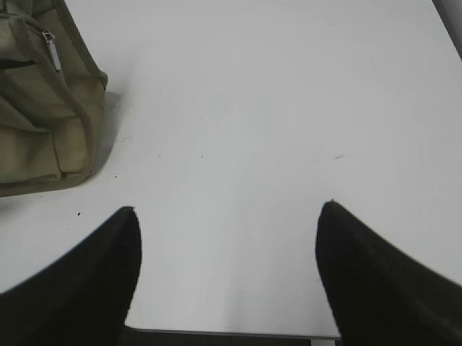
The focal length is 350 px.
Is the bag @ (53, 84) to your left, gripper-wise?
A. Yes B. No
Answer: A
What's the approach-axis offset to the bag @ (53, 84) from the fingertips?
A. 43.8 centimeters B. 22.8 centimeters
Answer: B
